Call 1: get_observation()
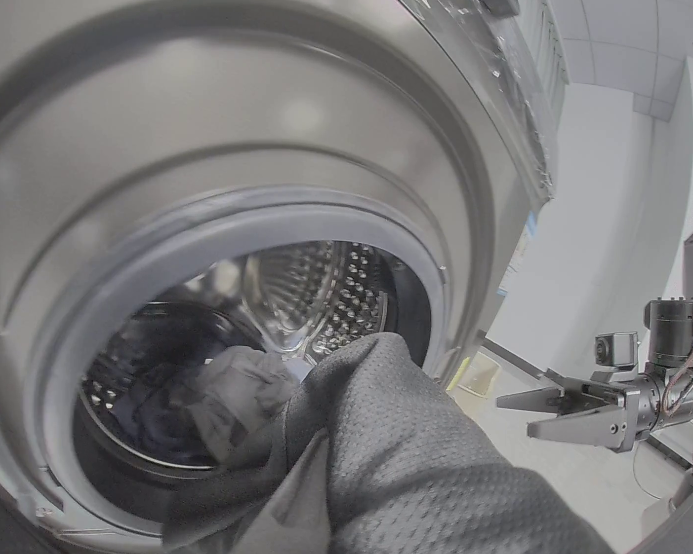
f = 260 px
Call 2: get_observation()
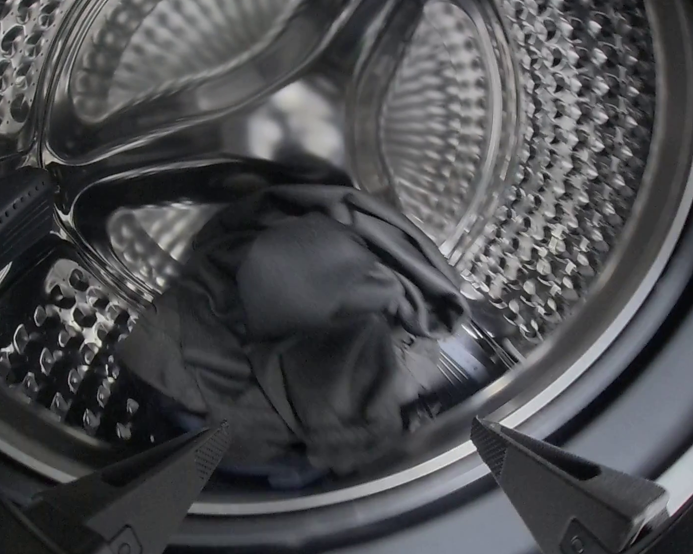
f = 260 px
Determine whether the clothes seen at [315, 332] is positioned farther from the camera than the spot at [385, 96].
no

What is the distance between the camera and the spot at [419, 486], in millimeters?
101 millimeters from the camera.

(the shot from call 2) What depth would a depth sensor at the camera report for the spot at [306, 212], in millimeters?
It's 130 millimeters away.

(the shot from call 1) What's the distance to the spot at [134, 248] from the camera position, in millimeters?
Approximately 67 millimeters.

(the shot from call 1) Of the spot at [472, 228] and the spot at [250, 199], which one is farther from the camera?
Looks like the spot at [472, 228].

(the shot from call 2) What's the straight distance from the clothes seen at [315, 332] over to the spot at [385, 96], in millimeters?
My estimate is 207 millimeters.

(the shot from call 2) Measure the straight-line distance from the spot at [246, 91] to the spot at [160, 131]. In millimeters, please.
It's about 79 millimeters.

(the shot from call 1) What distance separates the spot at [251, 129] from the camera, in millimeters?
81 millimeters, roughly.

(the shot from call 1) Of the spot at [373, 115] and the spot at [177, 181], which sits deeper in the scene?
Looks like the spot at [373, 115].

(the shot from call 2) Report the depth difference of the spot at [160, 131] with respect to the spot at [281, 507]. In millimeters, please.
Just about 76 millimeters.

